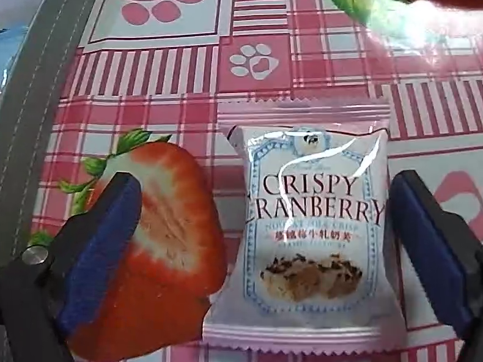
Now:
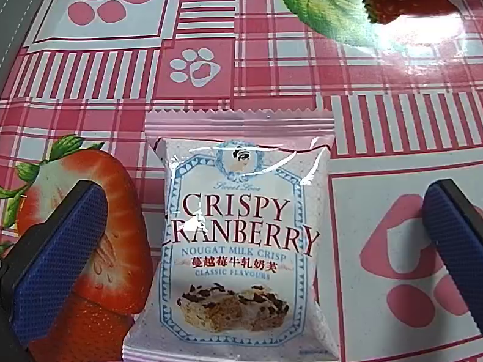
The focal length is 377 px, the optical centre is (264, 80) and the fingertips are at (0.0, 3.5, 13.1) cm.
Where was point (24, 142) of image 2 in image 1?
[88, 138]
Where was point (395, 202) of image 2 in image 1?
[445, 178]
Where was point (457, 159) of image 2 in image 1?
out of view
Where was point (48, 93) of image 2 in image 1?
[110, 90]
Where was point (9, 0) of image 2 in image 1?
[66, 2]
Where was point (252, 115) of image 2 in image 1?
[315, 103]
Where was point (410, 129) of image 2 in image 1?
[454, 113]
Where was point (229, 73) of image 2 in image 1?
[287, 66]
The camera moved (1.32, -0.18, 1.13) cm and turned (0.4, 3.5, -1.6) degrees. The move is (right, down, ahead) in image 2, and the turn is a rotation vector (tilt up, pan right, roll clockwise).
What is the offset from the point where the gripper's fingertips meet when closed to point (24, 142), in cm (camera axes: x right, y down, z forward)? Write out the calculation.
In image 1: (88, 138)
Lens distortion: too large to triangulate
Estimated depth ≈ 12.2 cm
Right of the camera ≈ -9.2 cm
Down from the camera ≈ 2.4 cm
Offset = (right, down, depth) − fingertips = (-9.2, 2.4, 12.2) − (0.0, 3.5, 13.1) = (-9.2, -1.1, -0.9) cm
Between the fingers? no
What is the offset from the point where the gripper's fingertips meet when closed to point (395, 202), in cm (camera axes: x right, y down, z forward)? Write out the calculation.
In image 1: (445, 178)
Lens distortion: too large to triangulate
Estimated depth ≈ 11.2 cm
Right of the camera ≈ 4.2 cm
Down from the camera ≈ 3.9 cm
Offset = (right, down, depth) − fingertips = (4.2, 3.9, 11.2) − (0.0, 3.5, 13.1) = (4.2, 0.4, -1.9) cm
Between the fingers? maybe
